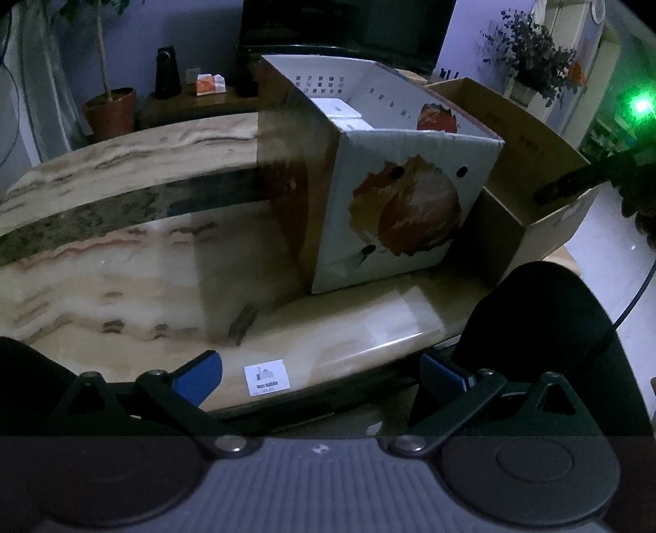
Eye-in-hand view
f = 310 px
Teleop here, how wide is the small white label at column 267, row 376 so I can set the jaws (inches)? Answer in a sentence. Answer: A gripper closing on the small white label at column 267, row 376 needs an opening of about 1.7 in.
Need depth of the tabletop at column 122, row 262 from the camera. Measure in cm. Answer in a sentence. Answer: The tabletop at column 122, row 262 sits 36.3 cm from the camera.
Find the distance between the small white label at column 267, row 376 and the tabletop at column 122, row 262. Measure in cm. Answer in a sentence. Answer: The estimated distance from the tabletop at column 122, row 262 to the small white label at column 267, row 376 is 26.2 cm.
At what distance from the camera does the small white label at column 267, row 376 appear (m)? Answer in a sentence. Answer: From where the picture was taken, the small white label at column 267, row 376 is about 0.305 m away.
